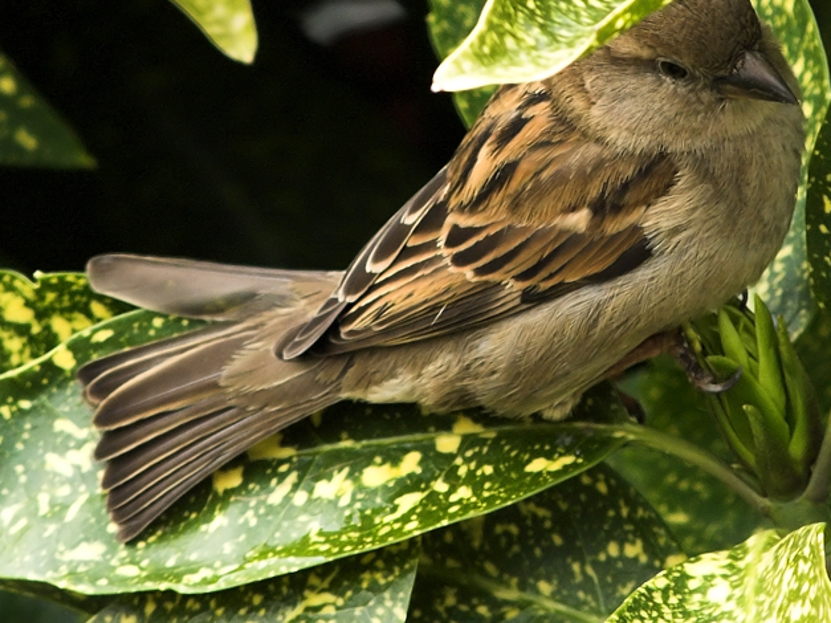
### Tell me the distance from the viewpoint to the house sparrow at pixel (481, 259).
41.5 cm

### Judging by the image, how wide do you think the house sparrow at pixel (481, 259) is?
5.3 cm

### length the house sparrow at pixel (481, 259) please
15.4 cm

